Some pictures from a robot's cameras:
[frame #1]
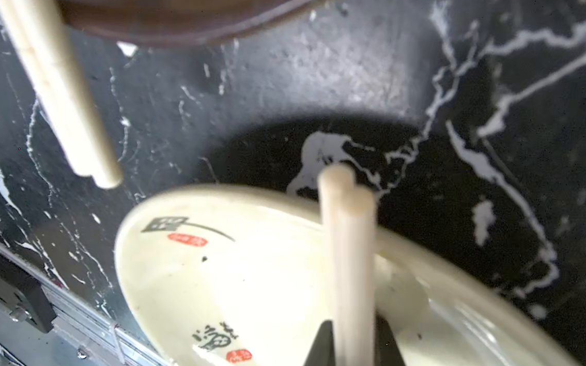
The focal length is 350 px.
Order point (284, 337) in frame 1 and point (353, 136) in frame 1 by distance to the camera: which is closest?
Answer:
point (353, 136) in frame 1
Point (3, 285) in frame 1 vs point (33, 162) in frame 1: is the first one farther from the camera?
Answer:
yes
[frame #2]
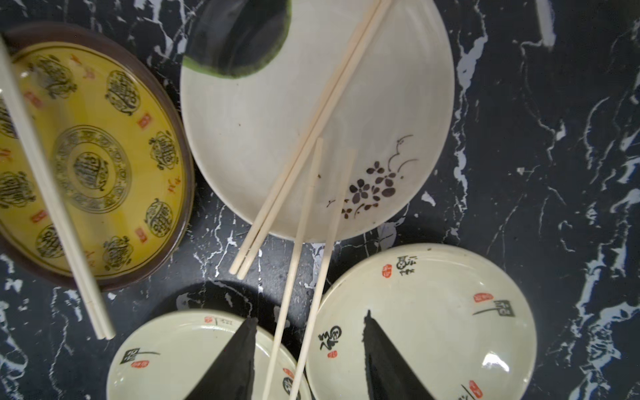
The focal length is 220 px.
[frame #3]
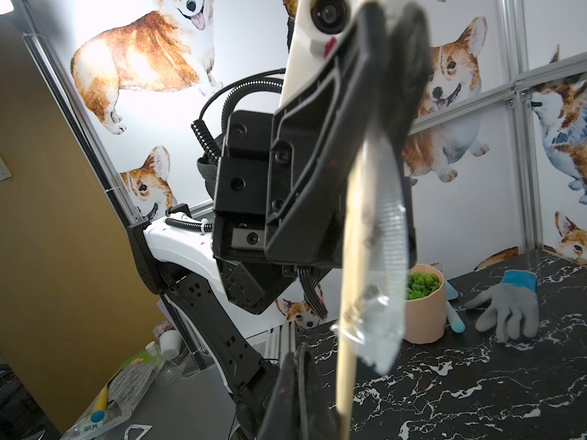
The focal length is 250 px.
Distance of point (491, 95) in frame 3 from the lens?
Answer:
approximately 0.609 m
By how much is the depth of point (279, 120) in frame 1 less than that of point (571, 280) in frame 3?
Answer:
0.462 m
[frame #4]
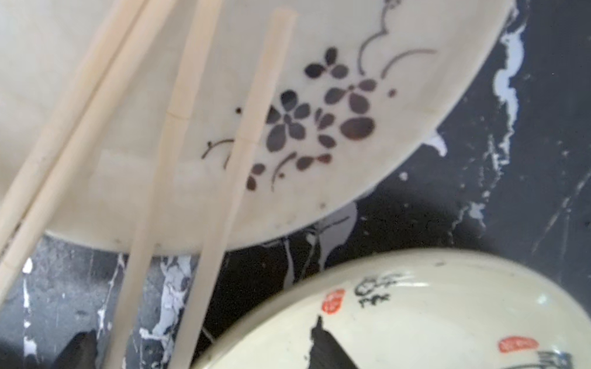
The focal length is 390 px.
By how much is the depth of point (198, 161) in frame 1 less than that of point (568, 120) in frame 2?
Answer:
0.038 m
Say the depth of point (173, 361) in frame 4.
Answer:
approximately 0.115 m
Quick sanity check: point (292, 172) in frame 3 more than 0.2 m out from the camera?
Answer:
no
